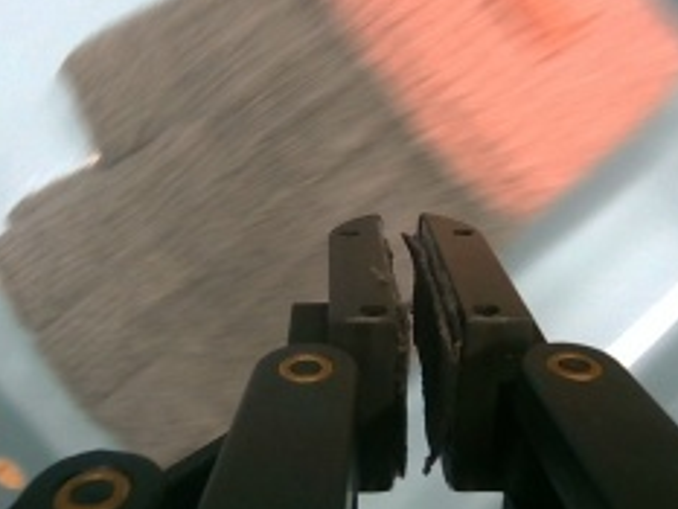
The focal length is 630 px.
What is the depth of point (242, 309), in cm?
16.5
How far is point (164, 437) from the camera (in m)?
0.166
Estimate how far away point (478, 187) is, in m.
0.164
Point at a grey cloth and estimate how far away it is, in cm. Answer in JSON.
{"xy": [158, 257], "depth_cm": 16.4}
